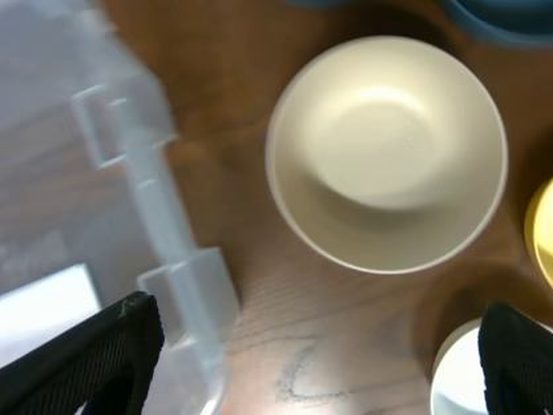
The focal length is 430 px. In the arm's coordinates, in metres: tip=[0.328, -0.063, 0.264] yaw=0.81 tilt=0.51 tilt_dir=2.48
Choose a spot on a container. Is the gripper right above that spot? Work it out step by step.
Container: at (35, 196)
Spot straight below the gripper: (332, 243)
Offset right in the picture ~ -0.266 m
Offset up in the picture ~ 0.036 m
Picture right, in the arm's axes = (cos(yaw), sin(yaw)) = (cos(0.81), sin(0.81)) = (0.689, 0.724)
Picture up, in the arm's axes = (-sin(yaw), cos(yaw)) = (-0.724, 0.689)
Move = offset right * picture right + offset up * picture up = -0.266 * (0.689, 0.724) + 0.036 * (-0.724, 0.689) = (-0.209, -0.168) m
New position = tip + move = (0.328, -0.063) + (-0.209, -0.168) = (0.119, -0.231) m
Distance to move = sqrt((-0.209)**2 + (-0.168)**2) = 0.268 m
Lined up (within 0.02 m)? 0.268 >= 0.02, so no
